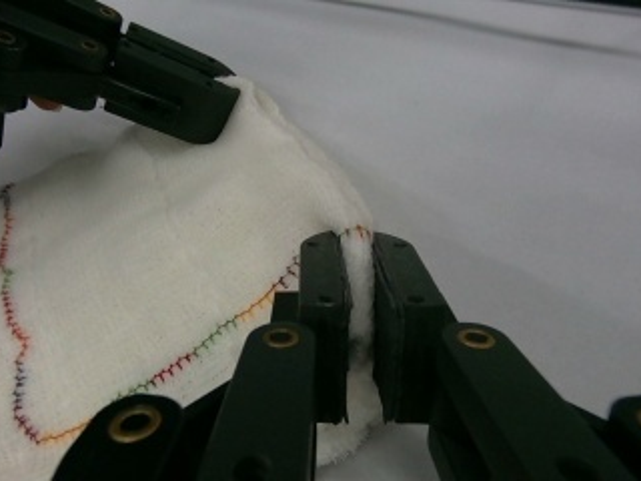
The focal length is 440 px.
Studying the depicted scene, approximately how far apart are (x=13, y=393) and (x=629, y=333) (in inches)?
6.39

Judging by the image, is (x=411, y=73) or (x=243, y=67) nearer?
(x=411, y=73)

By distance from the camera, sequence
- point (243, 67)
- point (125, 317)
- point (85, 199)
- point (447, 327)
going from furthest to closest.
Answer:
1. point (243, 67)
2. point (85, 199)
3. point (125, 317)
4. point (447, 327)

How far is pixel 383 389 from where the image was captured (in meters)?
0.083

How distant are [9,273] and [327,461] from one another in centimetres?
14.2

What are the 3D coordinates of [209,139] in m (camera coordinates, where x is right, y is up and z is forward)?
(-0.039, 0.036, 0.154)

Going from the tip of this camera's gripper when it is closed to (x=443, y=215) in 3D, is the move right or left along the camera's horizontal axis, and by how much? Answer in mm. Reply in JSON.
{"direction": "right", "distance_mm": 31}

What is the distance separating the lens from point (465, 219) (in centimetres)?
13.4

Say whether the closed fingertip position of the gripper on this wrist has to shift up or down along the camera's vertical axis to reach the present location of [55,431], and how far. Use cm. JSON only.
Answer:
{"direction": "down", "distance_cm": 3.8}

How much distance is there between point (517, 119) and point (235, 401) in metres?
0.137

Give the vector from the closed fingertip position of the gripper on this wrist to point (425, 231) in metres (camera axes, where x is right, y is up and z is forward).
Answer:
(0.025, 0.011, 0.022)

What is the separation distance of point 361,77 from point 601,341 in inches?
5.03

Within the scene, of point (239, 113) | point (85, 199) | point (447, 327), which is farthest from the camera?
point (85, 199)

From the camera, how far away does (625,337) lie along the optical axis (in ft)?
0.349

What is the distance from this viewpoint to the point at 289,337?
0.229ft

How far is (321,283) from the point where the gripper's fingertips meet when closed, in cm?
3.3

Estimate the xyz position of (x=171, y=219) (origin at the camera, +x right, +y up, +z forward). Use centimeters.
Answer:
(-5.1, 0.7, 14.8)

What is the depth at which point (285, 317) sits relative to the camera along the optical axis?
83 mm

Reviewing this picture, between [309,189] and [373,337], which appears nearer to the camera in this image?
[373,337]

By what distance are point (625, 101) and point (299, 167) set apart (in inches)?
4.39

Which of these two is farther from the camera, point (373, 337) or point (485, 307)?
point (485, 307)

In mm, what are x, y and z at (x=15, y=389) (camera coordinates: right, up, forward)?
(-85, -42, 119)

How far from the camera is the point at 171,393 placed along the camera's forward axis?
10.1 centimetres

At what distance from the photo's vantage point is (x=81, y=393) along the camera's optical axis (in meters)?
0.111

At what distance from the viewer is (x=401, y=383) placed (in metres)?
0.077

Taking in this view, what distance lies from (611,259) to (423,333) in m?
0.075

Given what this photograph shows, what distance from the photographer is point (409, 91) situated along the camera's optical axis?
0.168 m
